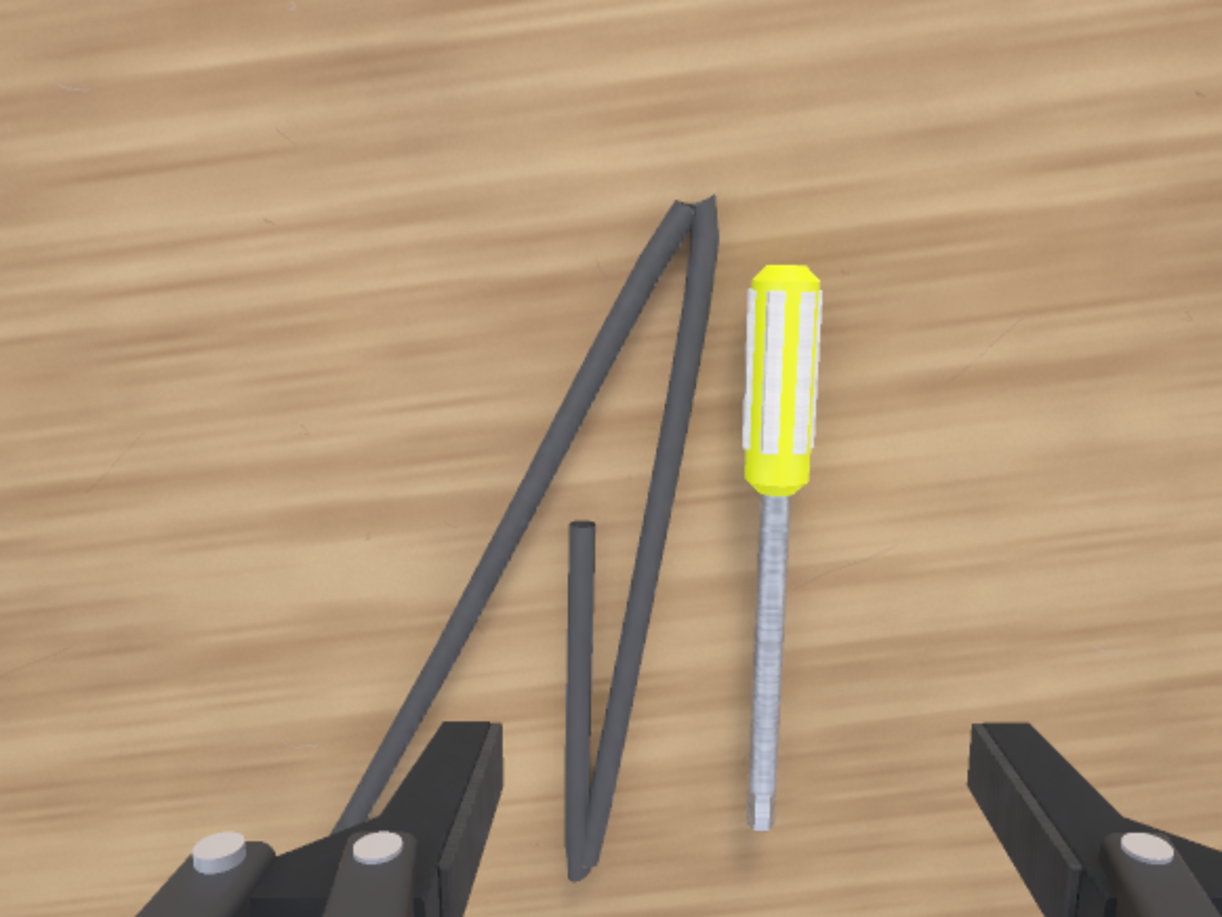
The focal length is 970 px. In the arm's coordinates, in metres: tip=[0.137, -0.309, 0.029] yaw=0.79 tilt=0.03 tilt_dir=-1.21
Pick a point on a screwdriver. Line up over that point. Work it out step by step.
Screwdriver: at (777, 474)
Spot straight below the gripper: (710, 530)
Error right in the image ~ 0.014 m
Error up in the image ~ 0.018 m
Image right, in the arm's axes = (cos(yaw), sin(yaw)) = (cos(0.79), sin(0.79)) = (0.704, 0.710)
Image up, in the arm's axes = (-sin(yaw), cos(yaw)) = (-0.710, 0.704)
Move = error right * image right + error up * image up = 0.014 * (0.704, 0.710) + 0.018 * (-0.710, 0.704) = (-0.003, 0.023) m
Target = tip + move = (0.137, -0.309) + (-0.003, 0.023) = (0.134, -0.286) m
Length of the move = sqrt((-0.003)**2 + 0.023**2) = 0.023 m
Lined up to begin with (within 0.02 m)? 0.023 >= 0.02, so no
